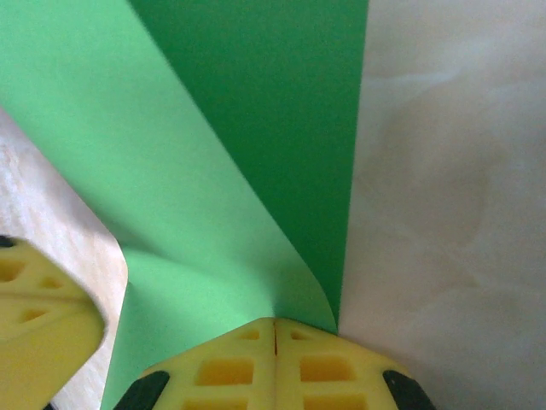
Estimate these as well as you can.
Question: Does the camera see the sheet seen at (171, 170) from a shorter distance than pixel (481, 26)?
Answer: no

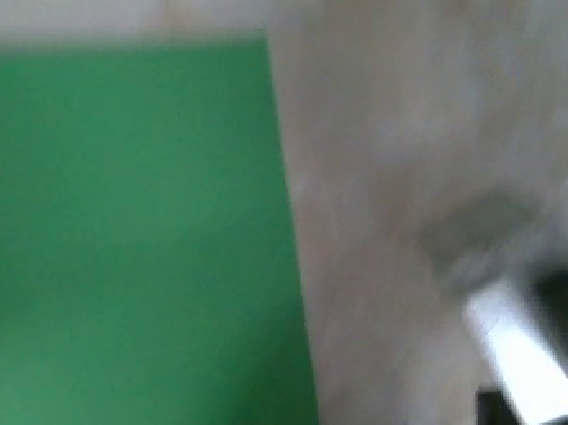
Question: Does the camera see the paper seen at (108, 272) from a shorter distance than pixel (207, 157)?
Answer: yes

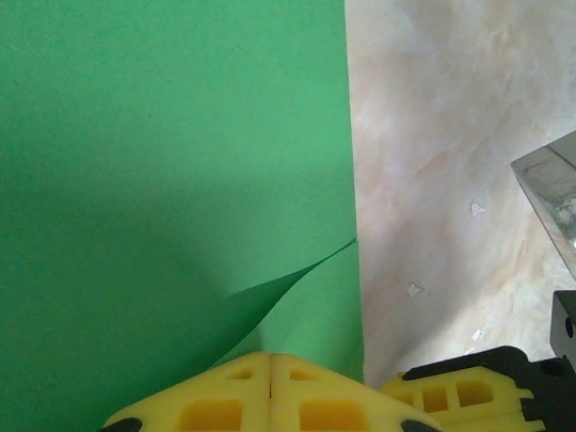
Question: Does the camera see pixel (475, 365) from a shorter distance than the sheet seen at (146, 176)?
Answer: no

